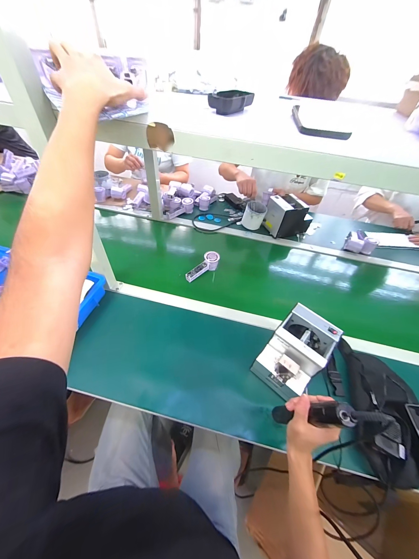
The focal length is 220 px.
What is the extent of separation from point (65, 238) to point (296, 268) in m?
2.398

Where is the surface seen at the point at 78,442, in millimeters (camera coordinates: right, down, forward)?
(-704, 871, 1155)

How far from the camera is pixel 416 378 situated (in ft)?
1.946

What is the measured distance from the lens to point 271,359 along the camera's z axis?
0.542 meters

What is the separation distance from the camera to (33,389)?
6.61 inches

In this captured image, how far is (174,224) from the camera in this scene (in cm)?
110.5

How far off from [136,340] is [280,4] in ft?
7.835

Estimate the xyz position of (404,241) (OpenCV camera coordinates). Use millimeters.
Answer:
(1011, -195, 1120)

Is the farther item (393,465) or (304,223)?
(304,223)

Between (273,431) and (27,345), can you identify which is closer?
(27,345)

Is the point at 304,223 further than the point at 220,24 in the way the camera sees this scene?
No

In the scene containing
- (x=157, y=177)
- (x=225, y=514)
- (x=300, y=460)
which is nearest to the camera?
(x=300, y=460)

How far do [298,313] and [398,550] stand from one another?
3.760ft

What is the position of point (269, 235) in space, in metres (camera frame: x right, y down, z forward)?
(0.290, -0.215, 1.045)

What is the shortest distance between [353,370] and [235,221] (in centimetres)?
78.1

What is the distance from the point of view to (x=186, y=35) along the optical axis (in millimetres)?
1757

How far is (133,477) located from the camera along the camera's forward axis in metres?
0.564

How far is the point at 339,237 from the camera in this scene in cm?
143.4

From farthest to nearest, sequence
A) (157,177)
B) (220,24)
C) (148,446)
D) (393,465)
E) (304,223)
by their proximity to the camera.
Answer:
1. (220,24)
2. (304,223)
3. (157,177)
4. (148,446)
5. (393,465)

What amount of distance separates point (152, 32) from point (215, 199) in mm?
1793

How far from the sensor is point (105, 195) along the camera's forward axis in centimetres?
113.4

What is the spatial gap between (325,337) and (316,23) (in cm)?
231.7

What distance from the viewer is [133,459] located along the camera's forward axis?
58.9 cm
